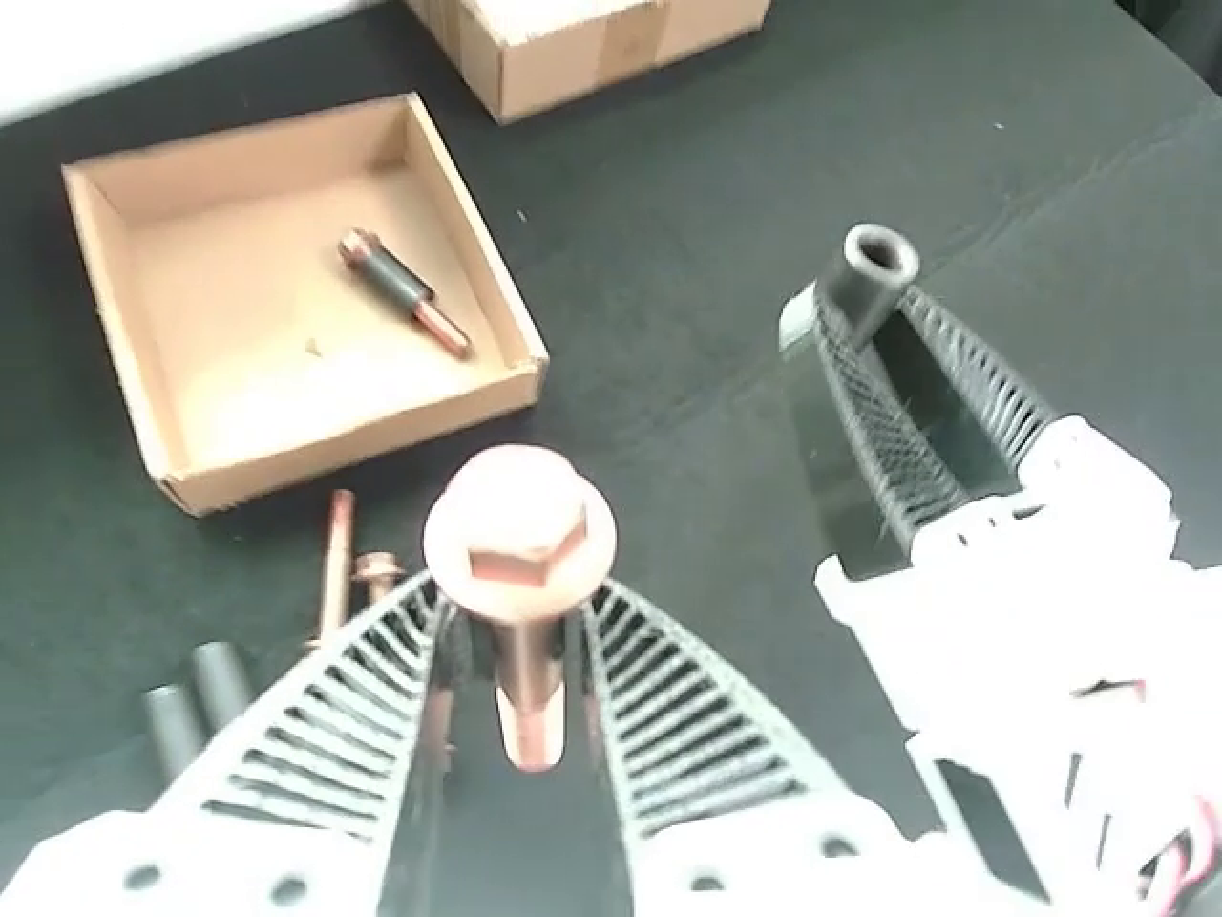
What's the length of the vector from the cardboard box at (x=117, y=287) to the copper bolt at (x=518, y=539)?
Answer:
0.340 m.
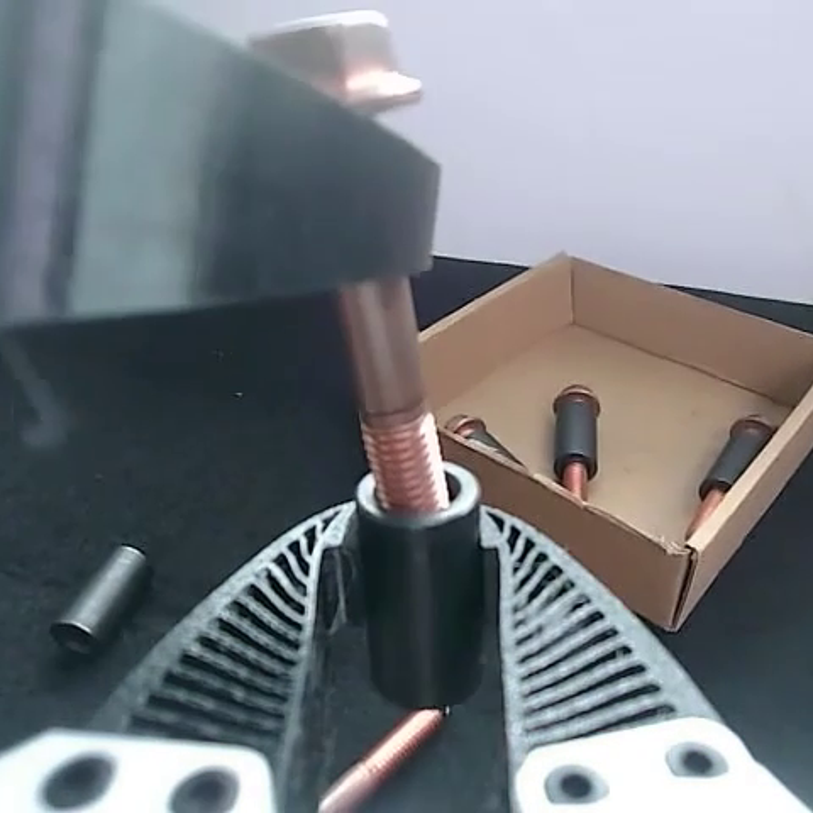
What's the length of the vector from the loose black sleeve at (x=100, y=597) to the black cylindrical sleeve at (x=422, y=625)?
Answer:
0.218 m.
